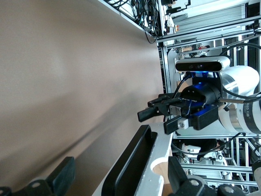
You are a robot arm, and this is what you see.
[INFO] the handle near (130,163) height off gripper centerline, wrist view: Down 2.4 centimetres.
[INFO] the handle near (130,163) left-right offset relative to the gripper: Right 0.9 centimetres.
[INFO] gripper approach distance the handle near (130,163): 3.7 centimetres.
